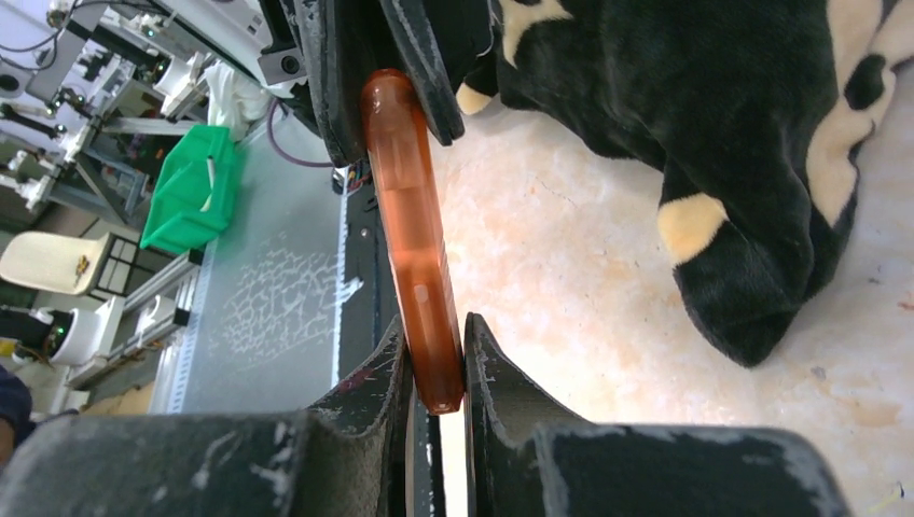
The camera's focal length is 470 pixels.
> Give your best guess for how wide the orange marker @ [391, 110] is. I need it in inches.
0.5 in
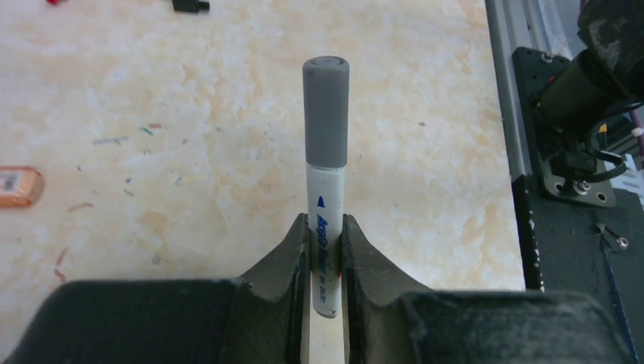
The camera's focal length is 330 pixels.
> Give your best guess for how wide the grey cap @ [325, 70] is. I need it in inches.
0.5 in
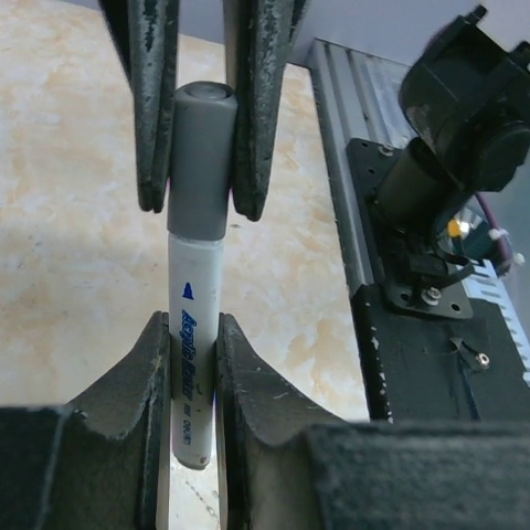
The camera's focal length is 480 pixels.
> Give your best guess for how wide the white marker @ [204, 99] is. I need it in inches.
0.5 in
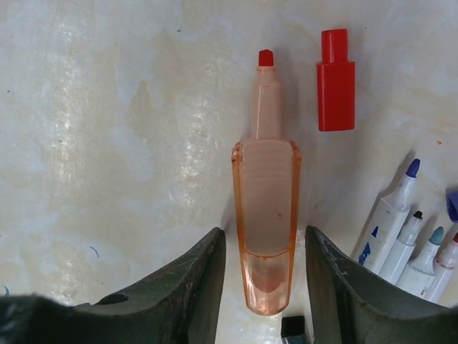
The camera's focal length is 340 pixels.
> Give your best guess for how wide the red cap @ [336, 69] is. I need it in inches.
0.5 in
